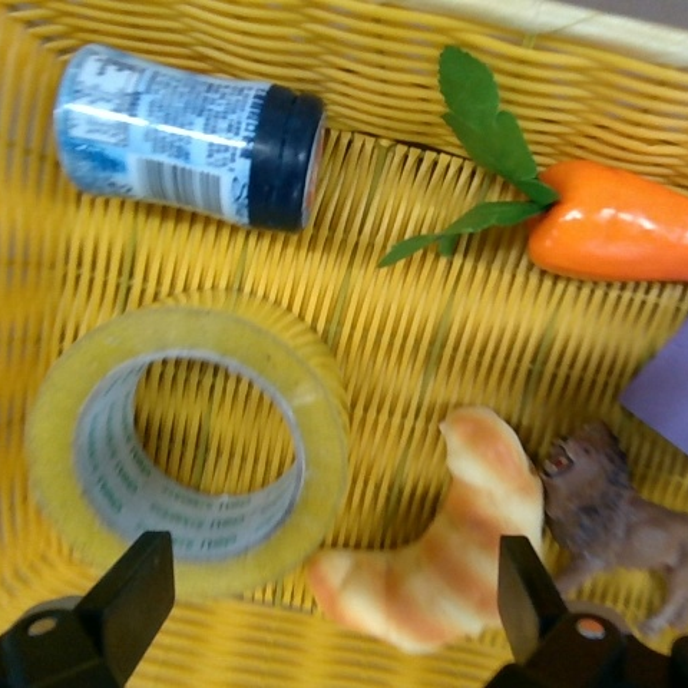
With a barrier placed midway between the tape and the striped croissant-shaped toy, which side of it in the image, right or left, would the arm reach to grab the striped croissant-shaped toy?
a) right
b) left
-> a)
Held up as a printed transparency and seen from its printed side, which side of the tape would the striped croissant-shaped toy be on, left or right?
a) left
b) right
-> b)
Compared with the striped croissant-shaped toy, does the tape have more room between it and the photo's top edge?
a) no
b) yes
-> a)
